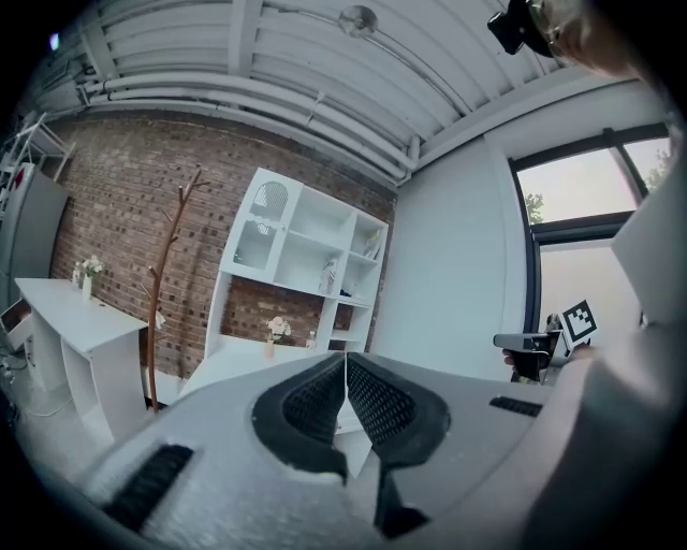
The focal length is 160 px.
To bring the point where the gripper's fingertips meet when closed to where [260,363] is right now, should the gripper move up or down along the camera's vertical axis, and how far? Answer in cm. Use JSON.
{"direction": "down", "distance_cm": 48.4}

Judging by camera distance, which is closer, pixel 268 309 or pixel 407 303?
pixel 268 309

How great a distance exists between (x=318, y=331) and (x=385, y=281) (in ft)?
2.677

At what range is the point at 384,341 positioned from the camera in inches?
54.51

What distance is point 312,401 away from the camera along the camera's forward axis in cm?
6.7

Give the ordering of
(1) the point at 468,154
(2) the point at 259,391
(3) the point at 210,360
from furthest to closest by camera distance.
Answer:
(1) the point at 468,154, (3) the point at 210,360, (2) the point at 259,391

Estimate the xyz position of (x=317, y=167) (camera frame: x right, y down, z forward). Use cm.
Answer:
(-23.5, -99.8, 132.4)

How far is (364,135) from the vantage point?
1.036m

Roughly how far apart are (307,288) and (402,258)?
908 millimetres

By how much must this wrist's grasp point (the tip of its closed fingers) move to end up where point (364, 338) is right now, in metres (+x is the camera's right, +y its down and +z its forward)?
(0.148, 0.405, 1.000)

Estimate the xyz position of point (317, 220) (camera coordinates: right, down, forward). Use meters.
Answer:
(-0.199, -0.426, 1.223)

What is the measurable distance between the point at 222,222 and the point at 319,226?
72.8 cm

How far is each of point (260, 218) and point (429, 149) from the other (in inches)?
64.07

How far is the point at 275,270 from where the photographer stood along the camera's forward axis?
85.2cm

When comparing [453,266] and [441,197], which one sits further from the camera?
[441,197]

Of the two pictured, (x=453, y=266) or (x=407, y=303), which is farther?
(x=407, y=303)

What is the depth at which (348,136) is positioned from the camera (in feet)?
3.659

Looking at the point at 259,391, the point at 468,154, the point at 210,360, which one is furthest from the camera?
the point at 468,154

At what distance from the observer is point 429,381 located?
6.2cm

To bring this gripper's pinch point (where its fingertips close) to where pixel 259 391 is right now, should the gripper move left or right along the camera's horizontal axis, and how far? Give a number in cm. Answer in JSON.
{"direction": "left", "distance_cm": 4.2}

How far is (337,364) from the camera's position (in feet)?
0.307

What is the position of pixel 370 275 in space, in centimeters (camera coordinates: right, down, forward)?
(21.6, 0.4, 122.5)

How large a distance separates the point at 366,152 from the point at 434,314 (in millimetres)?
1431

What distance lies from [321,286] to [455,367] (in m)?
1.059

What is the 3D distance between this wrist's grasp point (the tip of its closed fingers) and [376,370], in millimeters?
33

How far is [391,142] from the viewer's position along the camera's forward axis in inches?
55.36

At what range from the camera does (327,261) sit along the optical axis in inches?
47.30
